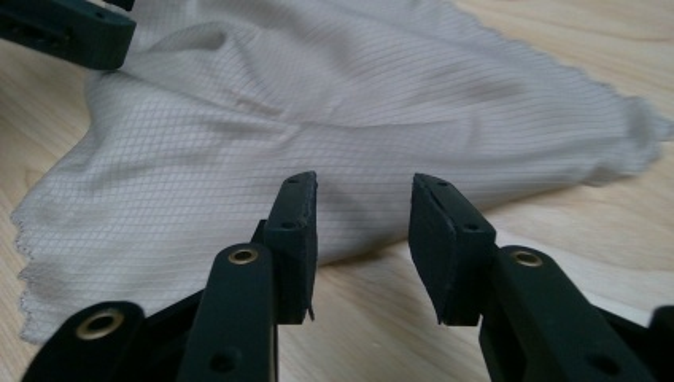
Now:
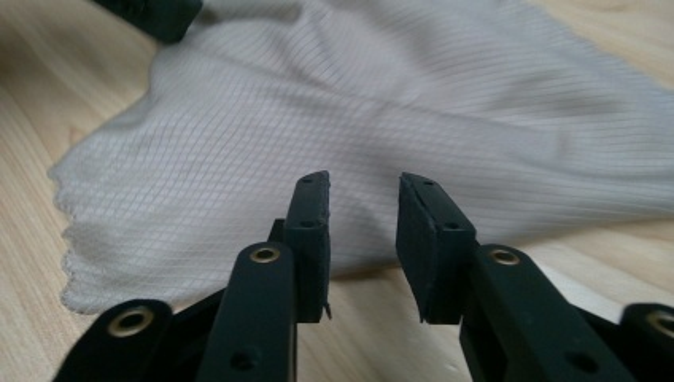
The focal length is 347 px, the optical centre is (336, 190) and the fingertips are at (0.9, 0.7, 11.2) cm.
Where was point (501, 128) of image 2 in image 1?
[418, 124]
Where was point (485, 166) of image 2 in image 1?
[408, 160]
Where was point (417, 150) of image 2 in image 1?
[349, 153]
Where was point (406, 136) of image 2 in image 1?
[337, 140]
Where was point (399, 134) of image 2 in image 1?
[332, 140]
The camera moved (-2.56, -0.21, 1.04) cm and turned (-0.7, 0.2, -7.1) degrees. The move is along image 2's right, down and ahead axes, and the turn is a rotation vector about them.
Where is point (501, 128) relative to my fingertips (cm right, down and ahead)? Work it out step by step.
Match in image 1: (418, 124)
Lens distortion: small
Without the rotation = (418, 124) rotated by (0.7, -0.2, 7.1) degrees = (425, 130)
Shift in x = 425 - 501 = -76 px
Pixels from centre = 425 - 336 = 89 px
Depth = (focal length * move right - pixels from centre * move ahead) / shift = (347 * (-2.56) - 89 * 1.04) / (-76) = (-888.32 - 92.56) / (-76) = -980.88 / (-76) = 12.9 cm
Right of the camera = (x - centre x) * depth / focal length = (501 - 336) * 12.9 / 347 = 6.1 cm
Down from the camera = (y - centre y) * depth / focal length = (128 - 190) * 12.9 / 347 = -2.3 cm
From the fingertips = (right, down, depth) - fingertips = (6.1, -2.3, 12.9) - (0.9, 0.7, 11.2) = (5.2, -3.0, 1.7) cm
Is that point where the fingertips would close? no
